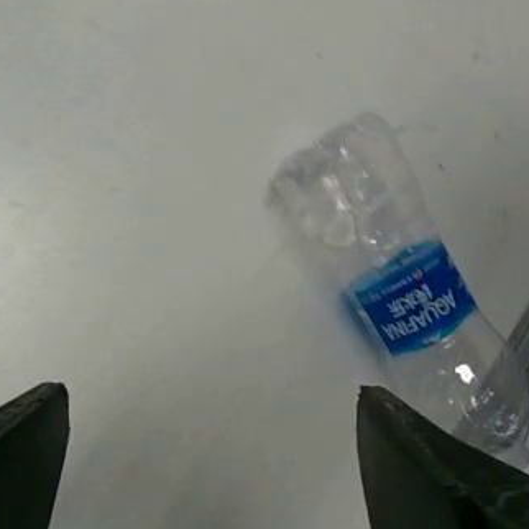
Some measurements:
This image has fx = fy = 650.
**Please work out how wide the blue label at (414, 301) is.**
approx. 5.1 cm

**Measure the blue label at (414, 301) to the small bottle at (345, 191), straight line.**
approx. 6.8 cm

**I'd like the distance from the camera to the small bottle at (345, 191).**
approx. 33.7 cm

